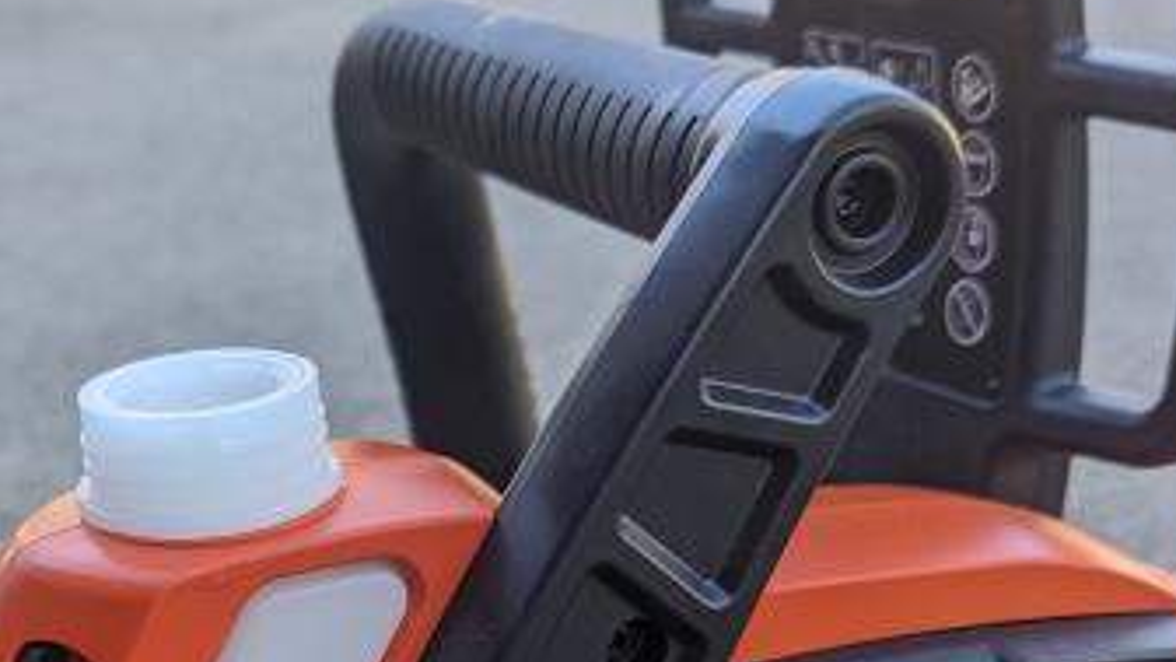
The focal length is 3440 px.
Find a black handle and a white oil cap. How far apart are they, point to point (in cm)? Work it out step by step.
Black handle: at (645, 397), depth ~ 45.8 cm
White oil cap: at (204, 446), depth ~ 44.6 cm
Offset in the image plane ~ 5.9 cm
Depth offset = 45.8 - 44.6 = 1.2 cm
Straight-line distance = sqrt(offset in the image plane**2 + depth offset**2) = sqrt(5.9**2 + 1.2**2) = 6.0 cm
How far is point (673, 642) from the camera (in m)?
0.473
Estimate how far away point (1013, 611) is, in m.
0.503
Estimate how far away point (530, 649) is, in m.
0.462
